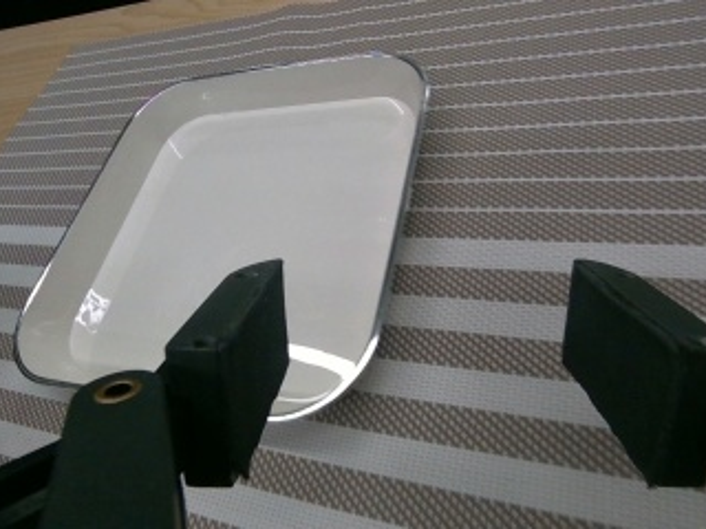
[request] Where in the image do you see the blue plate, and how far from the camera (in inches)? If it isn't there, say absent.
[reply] absent
[request] Give a pixel on the tray, and its distance along the optical axis in inches. If it isn't there, say absent.
[reply] (x=241, y=199), 8.3 inches
